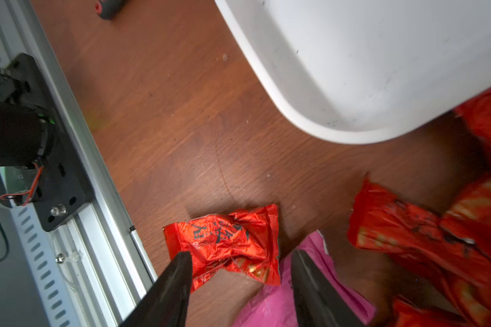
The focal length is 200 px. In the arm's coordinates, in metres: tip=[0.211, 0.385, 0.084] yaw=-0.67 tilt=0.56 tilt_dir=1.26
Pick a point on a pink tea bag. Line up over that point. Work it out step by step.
Pink tea bag: at (274, 307)
Going straight down, the gripper lands at: (261, 225)
Gap right in the image: about 0.012 m
Gap up in the image: about -0.047 m
Image right, in the arm's axes = (cos(yaw), sin(yaw)) = (cos(-0.67), sin(-0.67)) = (0.784, -0.621)
Image up, in the arm's axes = (-sin(yaw), cos(yaw)) = (0.621, 0.784)
Move = gap right * image right + gap up * image up = 0.012 * (0.784, -0.621) + (-0.047) * (0.621, 0.784) = (-0.020, -0.044) m
Goal = tip + move = (0.211, 0.385) + (-0.020, -0.044) = (0.191, 0.341) m
Distance to move = sqrt((-0.020)^2 + (-0.044)^2) = 0.048 m
Lined up before the move (within 0.02 m)? 0.048 >= 0.02, so no
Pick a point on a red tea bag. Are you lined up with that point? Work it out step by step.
Red tea bag: at (228, 239)
Going straight down, the gripper lands at: (261, 225)
Gap right in the image: about -0.023 m
Gap up in the image: about -0.009 m
Image right, in the arm's axes = (cos(yaw), sin(yaw)) = (cos(-0.67), sin(-0.67)) = (0.784, -0.621)
Image up, in the arm's axes = (-sin(yaw), cos(yaw)) = (0.621, 0.784)
Move = gap right * image right + gap up * image up = -0.023 * (0.784, -0.621) + (-0.009) * (0.621, 0.784) = (-0.024, 0.007) m
Goal = tip + move = (0.211, 0.385) + (-0.024, 0.007) = (0.187, 0.392) m
Distance to move = sqrt((-0.024)^2 + 0.007^2) = 0.025 m
Lined up (within 0.02 m)? 0.025 >= 0.02, so no
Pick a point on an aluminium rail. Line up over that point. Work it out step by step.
Aluminium rail: at (97, 191)
Going straight down, the gripper lands at: (261, 225)
Gap right in the image: about -0.177 m
Gap up in the image: about 0.016 m
Image right, in the arm's axes = (cos(yaw), sin(yaw)) = (cos(-0.67), sin(-0.67)) = (0.784, -0.621)
Image up, in the arm's axes = (-sin(yaw), cos(yaw)) = (0.621, 0.784)
Move = gap right * image right + gap up * image up = -0.177 * (0.784, -0.621) + 0.016 * (0.621, 0.784) = (-0.129, 0.122) m
Goal = tip + move = (0.211, 0.385) + (-0.129, 0.122) = (0.082, 0.507) m
Distance to move = sqrt((-0.129)^2 + 0.122^2) = 0.178 m
Lined up before the move (within 0.02 m)? 0.178 >= 0.02, so no
